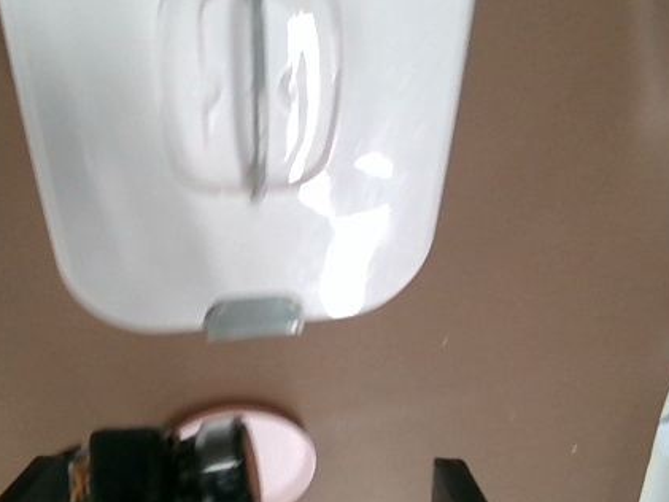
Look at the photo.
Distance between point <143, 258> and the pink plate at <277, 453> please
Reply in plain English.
As the crow flies, point <143, 258> to the pink plate at <277, 453> is 39.6 centimeters.
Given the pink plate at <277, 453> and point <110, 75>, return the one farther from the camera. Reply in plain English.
Of the pink plate at <277, 453> and point <110, 75>, the one farther from the camera is the pink plate at <277, 453>.
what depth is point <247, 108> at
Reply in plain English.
The camera's distance to point <247, 108> comes out to 33.4 centimeters.
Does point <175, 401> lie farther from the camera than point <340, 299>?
Yes.
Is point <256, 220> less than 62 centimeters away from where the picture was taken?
Yes.
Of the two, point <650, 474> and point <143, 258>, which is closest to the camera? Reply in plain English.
Point <650, 474> and point <143, 258> differ in depth, and the closer of them is point <143, 258>.
